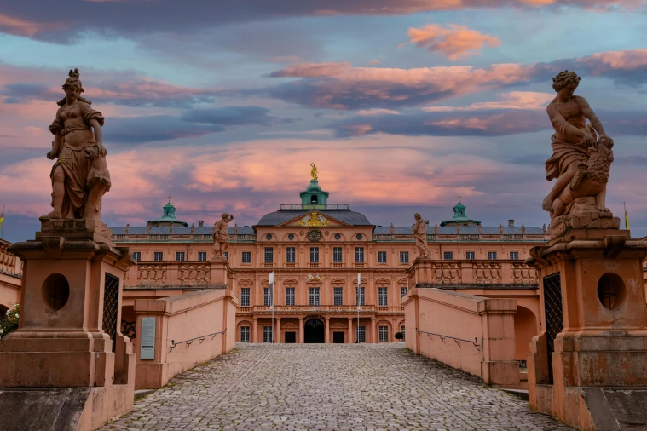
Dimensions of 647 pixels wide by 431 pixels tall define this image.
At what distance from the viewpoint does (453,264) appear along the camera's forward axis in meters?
21.9

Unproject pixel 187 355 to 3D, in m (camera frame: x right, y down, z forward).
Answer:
(-3.26, 3.38, 16.91)

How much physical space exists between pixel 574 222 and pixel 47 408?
7395mm

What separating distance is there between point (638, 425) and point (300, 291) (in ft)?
229

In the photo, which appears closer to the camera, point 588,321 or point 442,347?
point 588,321

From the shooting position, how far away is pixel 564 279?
9827 mm

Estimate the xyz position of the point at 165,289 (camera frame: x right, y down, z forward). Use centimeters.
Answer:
(-476, 223, 2119)

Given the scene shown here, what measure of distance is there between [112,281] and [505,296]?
14.3 m

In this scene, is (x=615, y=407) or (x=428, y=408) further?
(x=428, y=408)

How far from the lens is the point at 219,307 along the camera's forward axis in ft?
68.1

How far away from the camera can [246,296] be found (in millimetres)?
77687

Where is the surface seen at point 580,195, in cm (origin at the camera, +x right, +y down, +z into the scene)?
(366, -28, 1003)

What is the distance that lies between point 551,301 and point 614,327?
126 cm

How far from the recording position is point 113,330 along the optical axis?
34.6 feet

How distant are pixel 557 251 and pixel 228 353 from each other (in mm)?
13504

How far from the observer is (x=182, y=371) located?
16303mm

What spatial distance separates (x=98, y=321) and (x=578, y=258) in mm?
6676

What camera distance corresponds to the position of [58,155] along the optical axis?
1039 cm

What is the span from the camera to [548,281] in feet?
35.1

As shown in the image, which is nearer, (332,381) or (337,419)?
(337,419)

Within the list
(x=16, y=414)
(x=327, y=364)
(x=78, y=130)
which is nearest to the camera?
(x=16, y=414)

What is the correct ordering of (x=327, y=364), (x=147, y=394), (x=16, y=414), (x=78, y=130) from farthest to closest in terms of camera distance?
(x=327, y=364) > (x=147, y=394) > (x=78, y=130) > (x=16, y=414)

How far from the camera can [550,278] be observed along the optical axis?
10.6 meters
